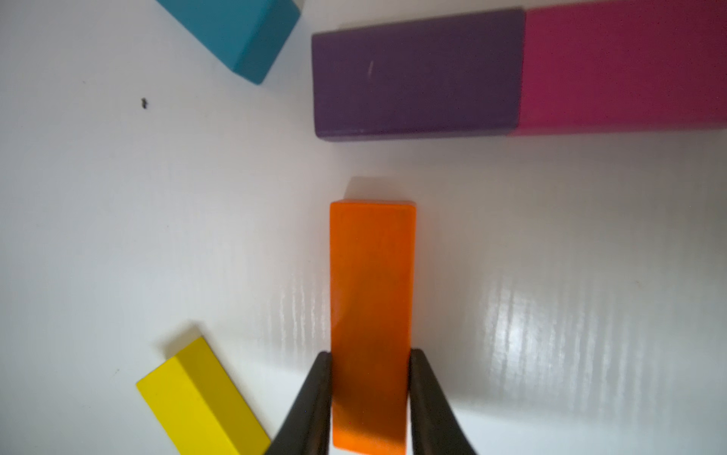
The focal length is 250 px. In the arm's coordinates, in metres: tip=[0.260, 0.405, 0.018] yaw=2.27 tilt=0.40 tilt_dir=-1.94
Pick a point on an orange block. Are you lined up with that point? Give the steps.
Orange block: pixel (372, 314)
Spot straight below the gripper: (365, 371)
Gap right in the picture ≈ 0.004 m
Gap up in the picture ≈ 0.024 m
Picture right, in the arm's axes = (cos(yaw), sin(yaw)) = (cos(2.27), sin(2.27)) = (-0.644, 0.765)
Picture up, in the arm's axes = (-sin(yaw), cos(yaw)) = (-0.765, -0.644)
Move = gap right × picture right + gap up × picture up = 0.004 × (-0.644, 0.765) + 0.024 × (-0.765, -0.644) = (-0.021, -0.012) m
Goal = tip + move = (0.260, 0.405) + (-0.021, -0.012) = (0.239, 0.393) m
Distance to move = √((-0.021)² + (-0.012)²) = 0.024 m
Lined up (within 0.02 m)? 0.024 ≥ 0.02, so no
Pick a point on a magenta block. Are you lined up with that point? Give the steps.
Magenta block: pixel (625, 66)
Spot straight below the gripper: (365, 371)
Gap right in the picture ≈ 0.069 m
Gap up in the picture ≈ 0.093 m
Picture right, in the arm's axes = (cos(yaw), sin(yaw)) = (cos(2.27), sin(2.27)) = (-0.644, 0.765)
Picture up, in the arm's axes = (-sin(yaw), cos(yaw)) = (-0.765, -0.644)
Move = gap right × picture right + gap up × picture up = 0.069 × (-0.644, 0.765) + 0.093 × (-0.765, -0.644) = (-0.116, -0.007) m
Goal = tip + move = (0.260, 0.405) + (-0.116, -0.007) = (0.144, 0.398) m
Distance to move = √((-0.116)² + (-0.007)²) = 0.116 m
Lined up (within 0.02 m)? 0.116 ≥ 0.02, so no
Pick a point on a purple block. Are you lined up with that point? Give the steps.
Purple block: pixel (417, 74)
Spot straight below the gripper: (365, 371)
Gap right in the picture ≈ 0.016 m
Gap up in the picture ≈ 0.094 m
Picture right, in the arm's axes = (cos(yaw), sin(yaw)) = (cos(2.27), sin(2.27)) = (-0.644, 0.765)
Picture up, in the arm's axes = (-sin(yaw), cos(yaw)) = (-0.765, -0.644)
Move = gap right × picture right + gap up × picture up = 0.016 × (-0.644, 0.765) + 0.094 × (-0.765, -0.644) = (-0.082, -0.048) m
Goal = tip + move = (0.260, 0.405) + (-0.082, -0.048) = (0.178, 0.357) m
Distance to move = √((-0.082)² + (-0.048)²) = 0.095 m
Lined up (within 0.02 m)? 0.095 ≥ 0.02, so no
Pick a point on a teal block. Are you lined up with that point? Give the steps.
Teal block: pixel (236, 31)
Spot straight below the gripper: (365, 371)
Gap right in the picture ≈ -0.045 m
Gap up in the picture ≈ 0.111 m
Picture right, in the arm's axes = (cos(yaw), sin(yaw)) = (cos(2.27), sin(2.27)) = (-0.644, 0.765)
Picture up, in the arm's axes = (-sin(yaw), cos(yaw)) = (-0.765, -0.644)
Move = gap right × picture right + gap up × picture up = -0.045 × (-0.644, 0.765) + 0.111 × (-0.765, -0.644) = (-0.056, -0.106) m
Goal = tip + move = (0.260, 0.405) + (-0.056, -0.106) = (0.204, 0.299) m
Distance to move = √((-0.056)² + (-0.106)²) = 0.120 m
Lined up (within 0.02 m)? 0.120 ≥ 0.02, so no
